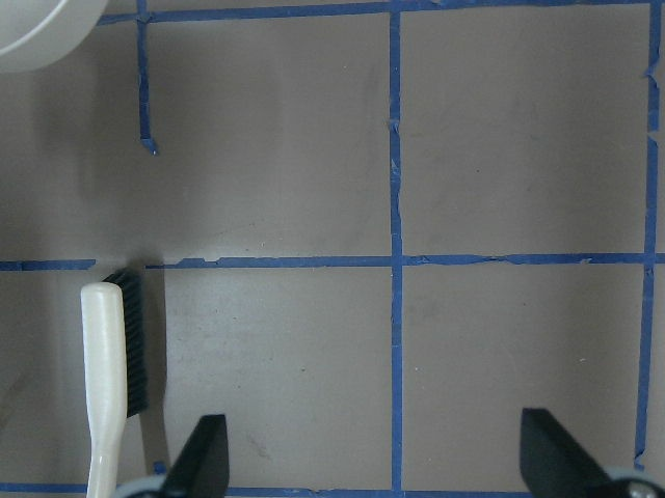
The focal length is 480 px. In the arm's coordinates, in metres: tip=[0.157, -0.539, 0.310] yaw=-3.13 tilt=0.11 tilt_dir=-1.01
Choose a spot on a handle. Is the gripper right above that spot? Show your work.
Handle: at (105, 355)
Where the gripper would land: (366, 301)
Gap right in the image ≈ -0.235 m
Gap up in the image ≈ -0.038 m
Image right, in the arm's axes = (cos(yaw), sin(yaw)) = (cos(-3.13), sin(-3.13)) = (-1.000, -0.012)
Image up, in the arm's axes = (-sin(yaw), cos(yaw)) = (0.012, -1.000)
Move = gap right · image right + gap up · image up = -0.235 · (-1.000, -0.012) + (-0.038) · (0.012, -1.000) = (0.235, 0.041) m
Target = tip + move = (0.157, -0.539) + (0.235, 0.041) = (0.392, -0.498) m
Length of the move = √(0.235² + 0.041²) = 0.239 m
Lined up (within 0.02 m)? 0.239 ≥ 0.02, so no
